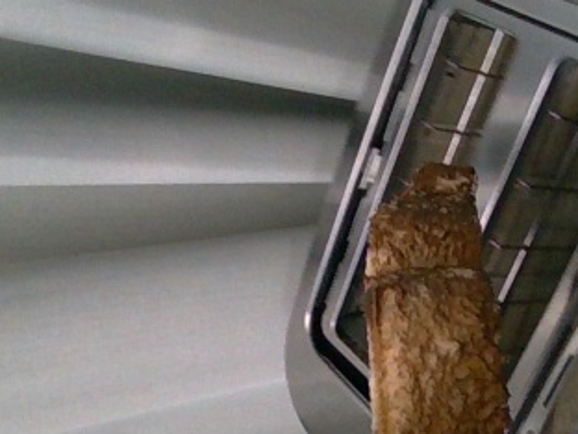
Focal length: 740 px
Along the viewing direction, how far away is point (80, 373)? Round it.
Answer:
about 34 cm
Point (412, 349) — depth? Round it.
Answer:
about 8 cm
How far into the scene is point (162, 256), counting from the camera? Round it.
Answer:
about 36 cm
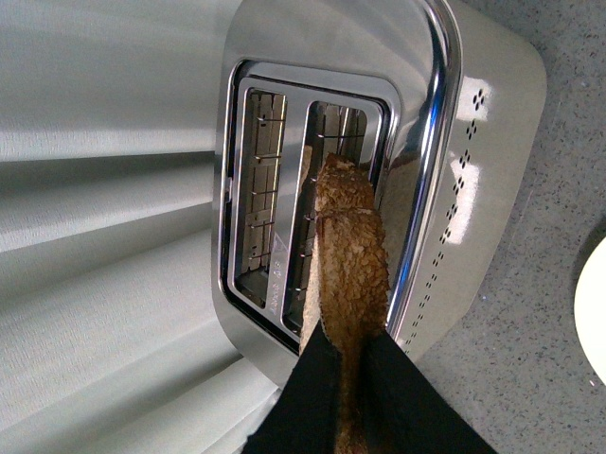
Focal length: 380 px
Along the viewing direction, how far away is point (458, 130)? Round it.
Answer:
about 16 cm
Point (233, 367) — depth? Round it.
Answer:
about 46 cm
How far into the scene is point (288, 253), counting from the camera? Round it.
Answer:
about 22 cm
